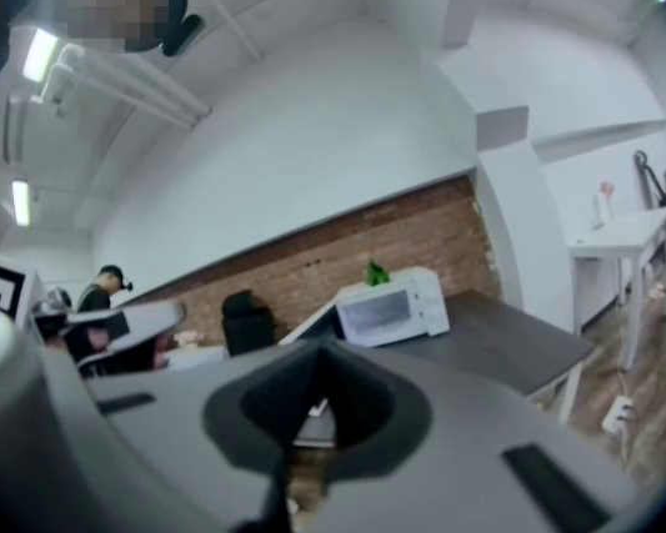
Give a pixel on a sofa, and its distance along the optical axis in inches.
not in this picture
